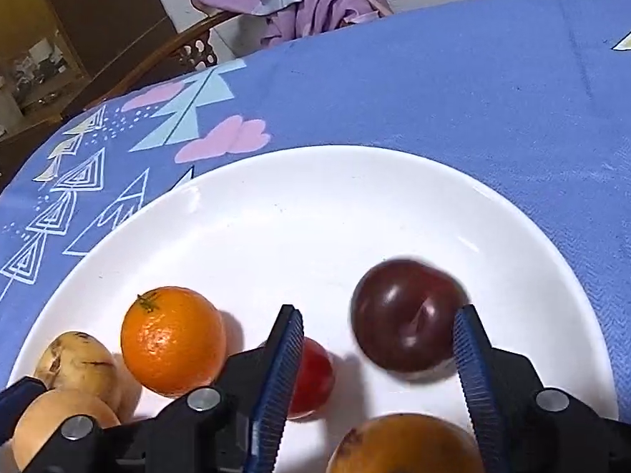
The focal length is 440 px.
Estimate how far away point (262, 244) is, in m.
0.214
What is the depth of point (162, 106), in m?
0.403
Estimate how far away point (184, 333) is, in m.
0.149
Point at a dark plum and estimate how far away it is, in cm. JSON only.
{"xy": [409, 318], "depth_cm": 13.0}
